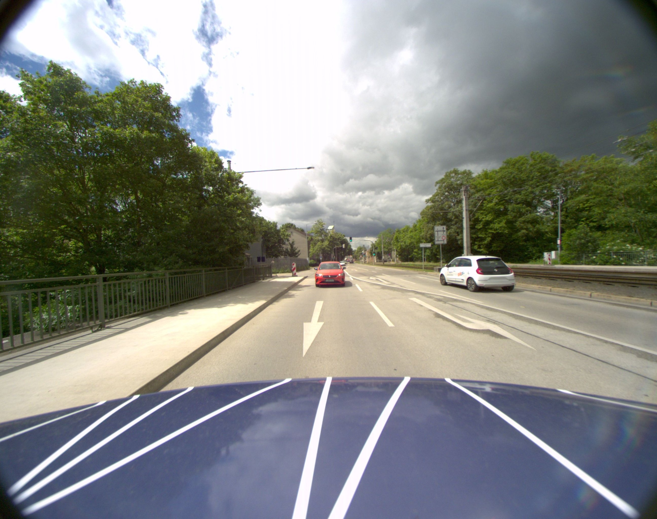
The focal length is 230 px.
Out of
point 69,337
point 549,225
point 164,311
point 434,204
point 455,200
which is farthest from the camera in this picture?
point 455,200

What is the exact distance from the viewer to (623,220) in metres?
20.0

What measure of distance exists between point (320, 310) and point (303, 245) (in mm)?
64449

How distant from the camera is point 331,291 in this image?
1209cm

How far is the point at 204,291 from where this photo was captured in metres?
9.31

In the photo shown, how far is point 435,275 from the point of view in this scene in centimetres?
1916

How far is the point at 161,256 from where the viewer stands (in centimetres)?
913

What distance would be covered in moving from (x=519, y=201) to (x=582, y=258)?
1795 cm

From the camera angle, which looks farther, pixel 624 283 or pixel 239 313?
pixel 624 283

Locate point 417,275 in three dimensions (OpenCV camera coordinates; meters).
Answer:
(7.68, 1.21, 20.30)

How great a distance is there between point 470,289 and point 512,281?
1.83 metres

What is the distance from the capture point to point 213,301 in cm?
913

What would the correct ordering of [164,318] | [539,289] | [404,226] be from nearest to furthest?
[164,318] → [539,289] → [404,226]

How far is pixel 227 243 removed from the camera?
1171cm

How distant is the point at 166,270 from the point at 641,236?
39.6m

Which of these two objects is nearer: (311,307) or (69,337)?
(69,337)

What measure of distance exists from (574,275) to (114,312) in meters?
20.4

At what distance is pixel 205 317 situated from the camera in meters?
6.48

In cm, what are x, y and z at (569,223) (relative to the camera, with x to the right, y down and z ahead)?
(3362, -544, 3234)

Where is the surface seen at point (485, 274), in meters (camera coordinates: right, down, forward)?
(5.95, 0.48, 8.79)

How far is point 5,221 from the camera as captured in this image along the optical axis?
6517 millimetres

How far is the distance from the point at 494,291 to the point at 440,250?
147ft

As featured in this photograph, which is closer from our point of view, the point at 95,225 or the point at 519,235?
the point at 95,225
